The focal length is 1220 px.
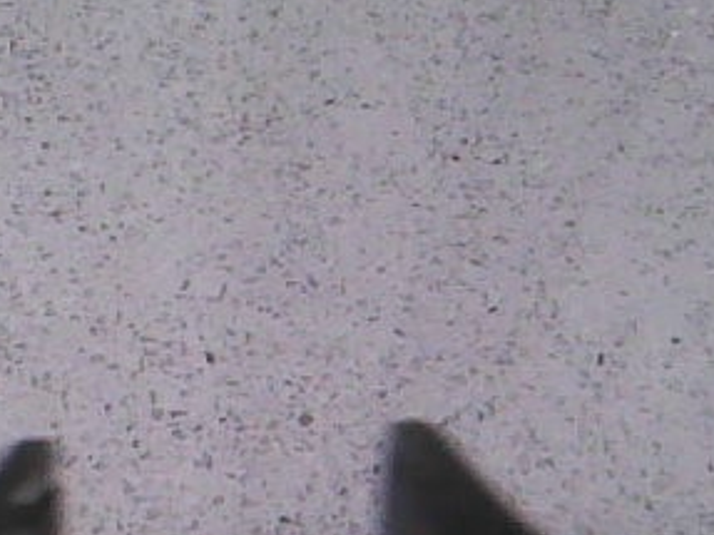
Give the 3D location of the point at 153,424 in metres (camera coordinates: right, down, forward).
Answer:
(-0.047, 0.036, 0.283)

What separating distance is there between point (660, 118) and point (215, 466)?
0.161 meters

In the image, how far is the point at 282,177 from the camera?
12.72 inches

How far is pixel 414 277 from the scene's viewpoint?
0.313m

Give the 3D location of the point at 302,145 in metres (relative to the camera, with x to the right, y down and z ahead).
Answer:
(-0.015, -0.033, 0.329)

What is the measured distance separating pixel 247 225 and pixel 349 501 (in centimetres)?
7.6

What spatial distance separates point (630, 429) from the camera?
0.983 feet

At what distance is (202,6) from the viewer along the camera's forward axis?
1.150ft

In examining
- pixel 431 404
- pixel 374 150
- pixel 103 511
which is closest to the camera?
pixel 103 511

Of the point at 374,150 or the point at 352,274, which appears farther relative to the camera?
the point at 374,150

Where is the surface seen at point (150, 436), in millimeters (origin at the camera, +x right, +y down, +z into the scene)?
(-47, 39, 281)

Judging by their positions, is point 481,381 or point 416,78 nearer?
point 481,381

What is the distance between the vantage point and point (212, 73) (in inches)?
13.33

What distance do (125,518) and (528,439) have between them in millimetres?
95

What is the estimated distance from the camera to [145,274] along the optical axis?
0.302m

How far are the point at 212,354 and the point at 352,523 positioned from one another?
51 millimetres

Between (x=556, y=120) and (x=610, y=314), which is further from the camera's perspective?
(x=556, y=120)

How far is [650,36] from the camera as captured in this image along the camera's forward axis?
1.205 ft

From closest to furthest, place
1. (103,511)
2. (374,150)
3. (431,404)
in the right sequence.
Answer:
(103,511) → (431,404) → (374,150)

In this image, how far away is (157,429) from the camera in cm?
28.2

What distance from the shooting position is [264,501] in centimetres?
27.7

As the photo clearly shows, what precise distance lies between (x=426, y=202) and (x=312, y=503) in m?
0.089

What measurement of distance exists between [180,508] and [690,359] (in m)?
0.129
